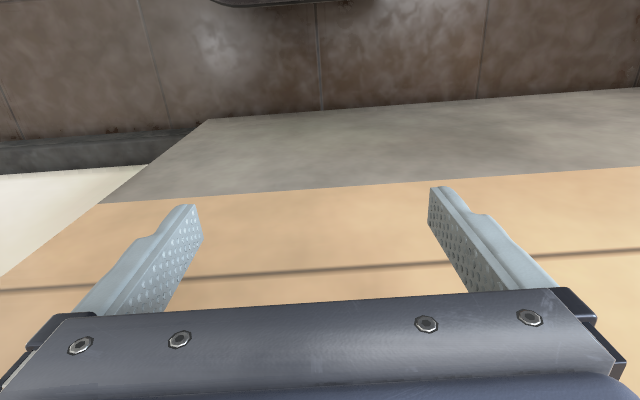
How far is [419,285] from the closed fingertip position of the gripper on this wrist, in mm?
108

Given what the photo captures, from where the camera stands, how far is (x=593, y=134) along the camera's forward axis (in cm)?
48.9

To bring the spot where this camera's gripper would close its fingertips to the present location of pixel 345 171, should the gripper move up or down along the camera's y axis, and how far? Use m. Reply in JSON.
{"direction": "up", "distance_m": 0.043}

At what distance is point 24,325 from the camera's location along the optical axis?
219mm

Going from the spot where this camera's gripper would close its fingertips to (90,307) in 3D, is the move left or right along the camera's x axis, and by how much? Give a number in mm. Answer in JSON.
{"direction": "left", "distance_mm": 64}

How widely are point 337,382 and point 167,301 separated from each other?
0.091 m

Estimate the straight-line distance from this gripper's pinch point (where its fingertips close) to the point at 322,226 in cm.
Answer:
14.4

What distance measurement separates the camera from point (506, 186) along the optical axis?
0.354 meters

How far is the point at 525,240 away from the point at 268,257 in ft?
0.668

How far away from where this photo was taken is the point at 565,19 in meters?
0.713

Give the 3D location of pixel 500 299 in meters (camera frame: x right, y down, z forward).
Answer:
(0.039, 0.022, 0.073)

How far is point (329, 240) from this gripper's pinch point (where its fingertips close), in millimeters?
125

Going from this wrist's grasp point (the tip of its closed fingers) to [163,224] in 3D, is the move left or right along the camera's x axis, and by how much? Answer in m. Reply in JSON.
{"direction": "left", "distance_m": 0.063}

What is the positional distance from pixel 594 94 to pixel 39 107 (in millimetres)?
1251

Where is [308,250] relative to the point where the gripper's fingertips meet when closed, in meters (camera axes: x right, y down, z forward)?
(-0.006, 0.035, 0.110)

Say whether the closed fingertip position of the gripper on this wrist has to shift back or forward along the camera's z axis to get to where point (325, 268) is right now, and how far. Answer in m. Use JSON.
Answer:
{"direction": "forward", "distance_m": 0.087}

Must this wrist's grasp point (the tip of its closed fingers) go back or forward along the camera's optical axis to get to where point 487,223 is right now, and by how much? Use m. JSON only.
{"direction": "back", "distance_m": 0.040}

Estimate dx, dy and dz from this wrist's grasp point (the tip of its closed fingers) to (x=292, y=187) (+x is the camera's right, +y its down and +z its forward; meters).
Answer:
(-0.029, -0.021, 0.229)

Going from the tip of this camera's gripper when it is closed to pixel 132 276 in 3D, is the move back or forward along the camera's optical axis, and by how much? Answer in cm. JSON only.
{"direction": "back", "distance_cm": 5.2}

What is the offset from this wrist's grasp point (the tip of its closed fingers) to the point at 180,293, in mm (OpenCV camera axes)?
(-95, 59, 73)
